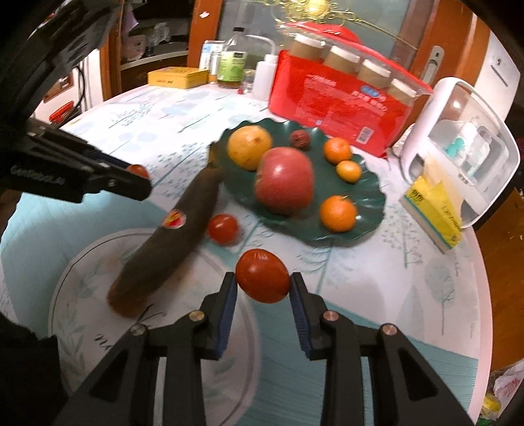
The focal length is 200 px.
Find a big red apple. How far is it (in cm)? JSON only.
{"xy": [284, 179], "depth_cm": 16.8}
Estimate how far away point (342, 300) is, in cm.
16.9
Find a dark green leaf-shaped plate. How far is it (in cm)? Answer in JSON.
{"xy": [373, 193], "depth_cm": 25.3}
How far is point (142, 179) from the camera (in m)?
0.13
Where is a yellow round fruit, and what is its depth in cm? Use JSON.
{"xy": [250, 147], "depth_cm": 21.3}
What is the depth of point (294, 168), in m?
0.17
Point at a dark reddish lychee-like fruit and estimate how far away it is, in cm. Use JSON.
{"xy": [300, 139], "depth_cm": 28.7}
